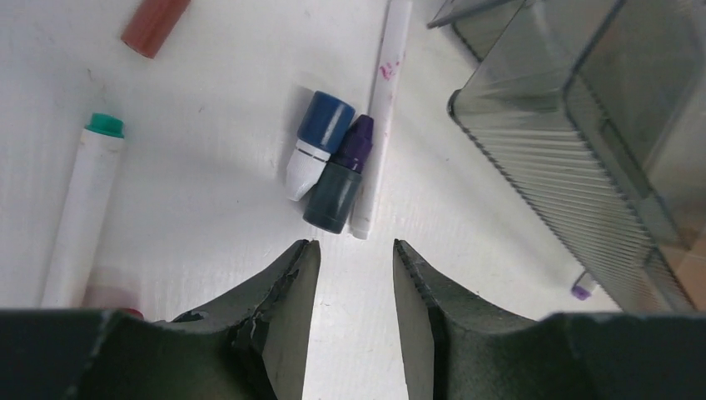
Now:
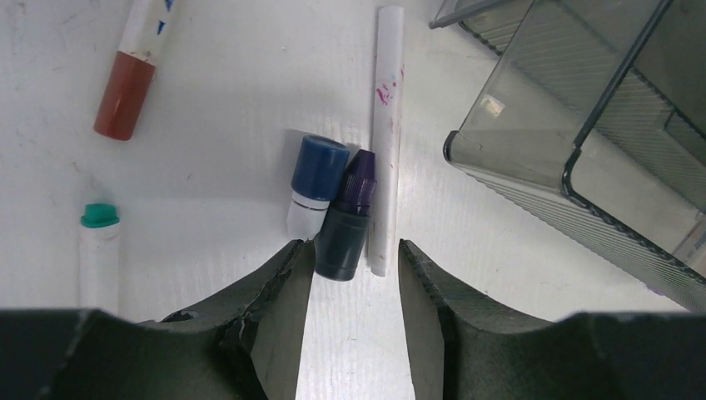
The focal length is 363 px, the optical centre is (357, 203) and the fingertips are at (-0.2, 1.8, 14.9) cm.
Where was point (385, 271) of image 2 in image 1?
[366, 233]
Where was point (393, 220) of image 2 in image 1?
[381, 185]
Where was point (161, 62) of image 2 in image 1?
out of view
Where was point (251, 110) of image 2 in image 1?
[268, 59]
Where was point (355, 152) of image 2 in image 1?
[357, 115]
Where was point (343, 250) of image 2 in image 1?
[337, 201]
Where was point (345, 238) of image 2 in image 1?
[340, 190]
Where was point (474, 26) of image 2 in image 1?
[464, 30]
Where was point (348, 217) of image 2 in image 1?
[346, 171]
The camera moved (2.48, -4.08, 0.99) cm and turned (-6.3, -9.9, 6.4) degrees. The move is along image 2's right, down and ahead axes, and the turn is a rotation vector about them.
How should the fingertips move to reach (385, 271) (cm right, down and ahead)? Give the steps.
Same point in image 1: (366, 233)
Lens distortion: small
Corrected for the turn = (366, 233) rotated by (6.3, 9.9, -6.4) degrees = (431, 188)
Disparity in y = 188 - 271 = -83 px
Pixels from centre = 188 - 203 = -15 px
Depth = (focal length * move down - pixels from centre * move ahead) / disparity = (363 * (-4.08) - (-15) * 0.99) / (-83) = (-1481.04 - (-14.85)) / (-83) = -1466.19 / (-83) = 17.7 cm
Right of the camera = (x - centre x) * depth / focal length = (385 - 357) * 17.7 / 363 = 1.4 cm
Down from the camera = (y - centre y) * depth / focal length = (271 - 203) * 17.7 / 363 = 3.3 cm
From the fingertips = (right, down, depth) - fingertips = (1.4, 3.3, 17.7) - (-0.2, 1.8, 14.9) = (1.6, 1.5, 2.8) cm
If I closed now, would that point be between the fingertips? no
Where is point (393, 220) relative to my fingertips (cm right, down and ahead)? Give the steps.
Same point in image 1: (381, 185)
Lens distortion: small
Corrected for the turn = (381, 185) rotated by (6.3, 9.9, -6.4) degrees = (441, 137)
Disparity in y = 137 - 220 = -83 px
Pixels from centre = 137 - 203 = -66 px
Depth = (focal length * move down - pixels from centre * move ahead) / disparity = (363 * (-4.08) - (-66) * 0.99) / (-83) = (-1481.04 - (-65.34)) / (-83) = -1415.7 / (-83) = 17.1 cm
Right of the camera = (x - centre x) * depth / focal length = (393 - 357) * 17.1 / 363 = 1.7 cm
Down from the camera = (y - centre y) * depth / focal length = (220 - 203) * 17.1 / 363 = 0.8 cm
From the fingertips = (right, down, depth) - fingertips = (1.7, 0.8, 17.1) - (-0.2, 1.8, 14.9) = (1.9, -1.0, 2.2) cm
If I closed now, would that point be between the fingertips? no
